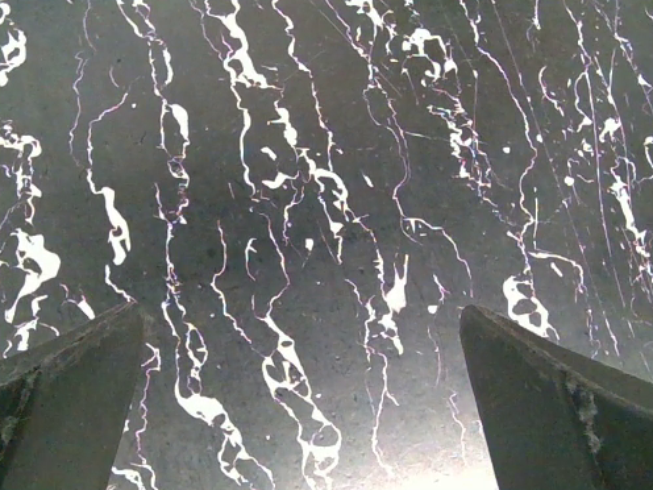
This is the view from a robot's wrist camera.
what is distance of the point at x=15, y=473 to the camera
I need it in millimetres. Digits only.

82

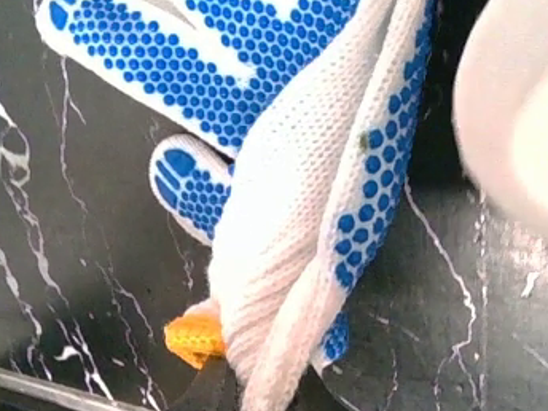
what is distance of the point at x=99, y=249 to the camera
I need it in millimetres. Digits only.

275

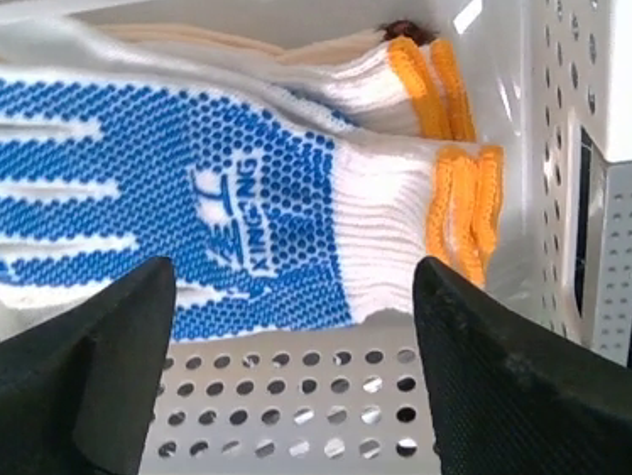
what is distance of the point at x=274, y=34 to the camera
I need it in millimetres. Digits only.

243

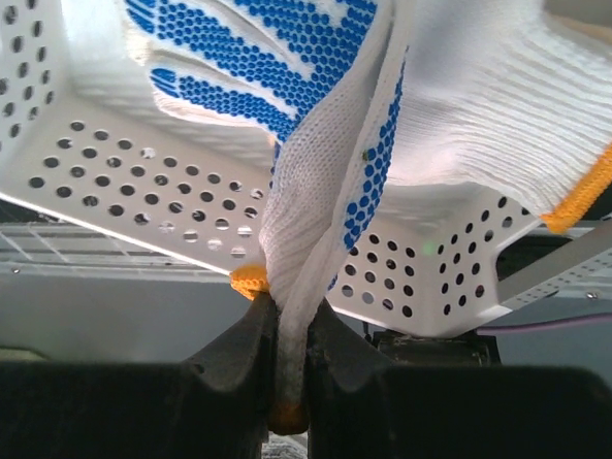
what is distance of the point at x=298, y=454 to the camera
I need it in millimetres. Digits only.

461

